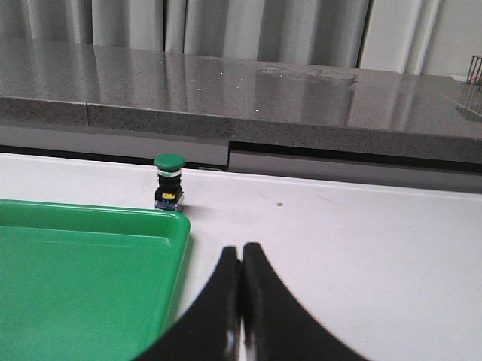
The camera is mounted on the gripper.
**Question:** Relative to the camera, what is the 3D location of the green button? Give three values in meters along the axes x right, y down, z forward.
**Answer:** -0.097, -0.013, 0.466

